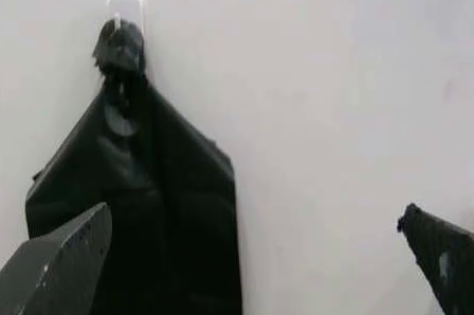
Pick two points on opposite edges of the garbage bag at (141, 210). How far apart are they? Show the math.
Physical span ~ 29.2 cm
Opposite edges: (27, 217), (235, 205)
Span in the image = sqrt((235 - 27)**2 + (217 - 205)**2) = 208 px
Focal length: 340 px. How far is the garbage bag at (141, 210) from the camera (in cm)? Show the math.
Distance = focal length * physical span / span in the image = 340 * 29.2 / 208 = 47.7 cm
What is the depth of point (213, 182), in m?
0.459
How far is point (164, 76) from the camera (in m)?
0.488
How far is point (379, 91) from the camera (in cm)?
47.6
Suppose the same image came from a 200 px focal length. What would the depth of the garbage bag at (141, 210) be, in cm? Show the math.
Distance = focal length * physical span / span in the image = 200 * 29.2 / 208 = 28.1 cm
